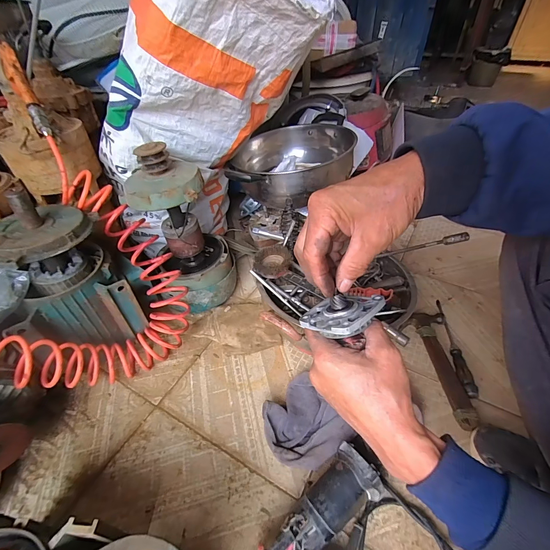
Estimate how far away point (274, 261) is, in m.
0.600
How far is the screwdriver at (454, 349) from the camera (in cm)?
65.6
